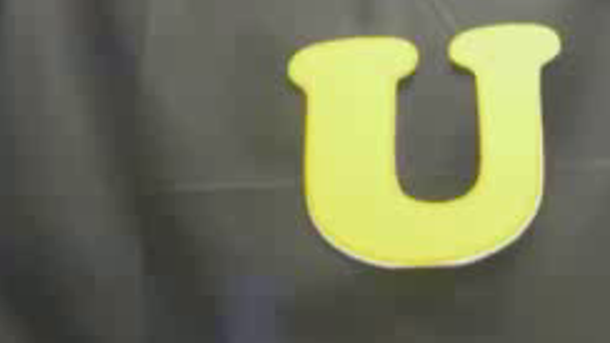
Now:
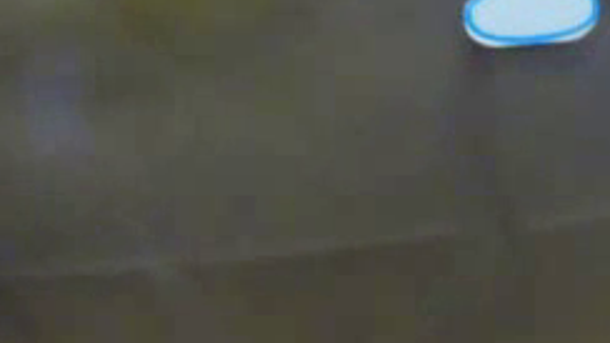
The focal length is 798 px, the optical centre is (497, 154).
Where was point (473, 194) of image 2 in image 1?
out of view
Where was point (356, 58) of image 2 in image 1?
[564, 327]
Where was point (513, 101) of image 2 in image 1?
out of view
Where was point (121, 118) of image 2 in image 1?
out of view
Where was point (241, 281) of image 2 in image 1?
out of view
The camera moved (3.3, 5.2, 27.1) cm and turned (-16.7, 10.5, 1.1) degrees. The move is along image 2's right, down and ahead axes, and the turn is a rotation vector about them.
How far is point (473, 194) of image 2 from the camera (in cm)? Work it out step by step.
Match in image 1: out of view, so can't triangulate
Depth ≈ 72.6 cm
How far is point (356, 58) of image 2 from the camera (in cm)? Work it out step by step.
Match in image 1: (564, 327)
Lens distortion: too large to triangulate
Depth ≈ 69.5 cm
